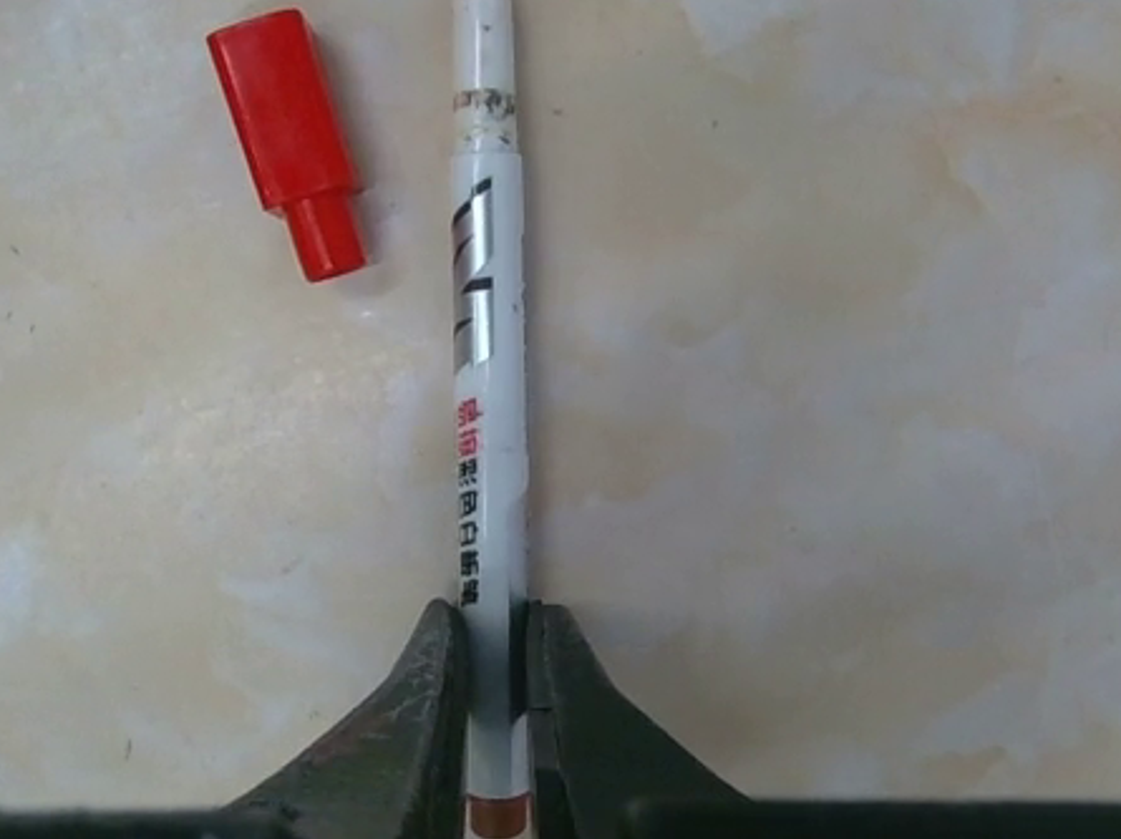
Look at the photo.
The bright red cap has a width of 13 mm.
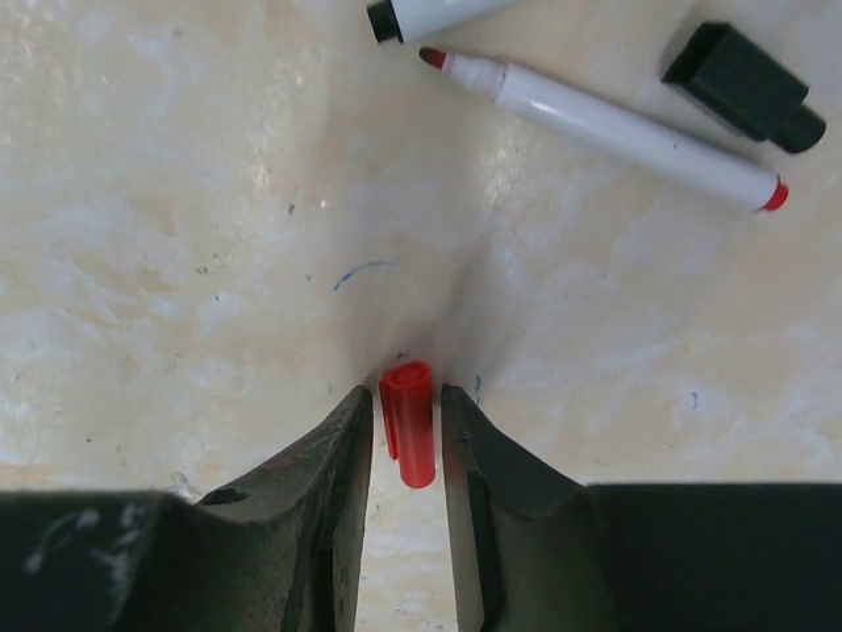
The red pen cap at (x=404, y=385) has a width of 13 mm.
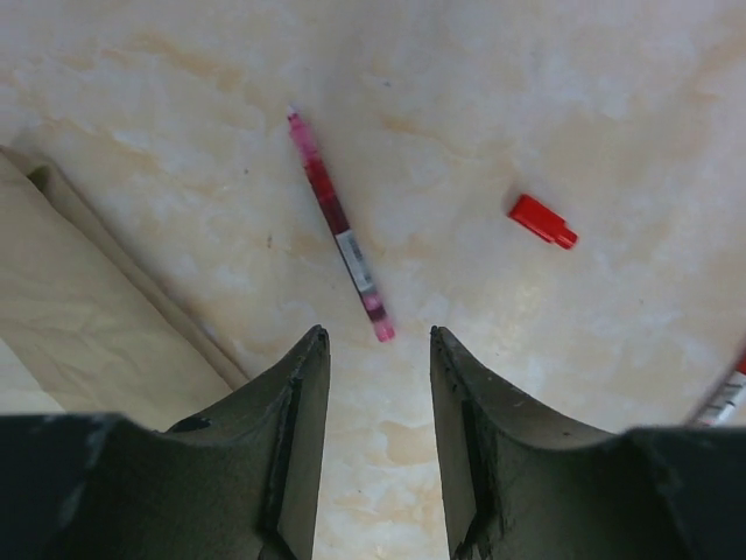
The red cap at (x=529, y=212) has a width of 13 mm.
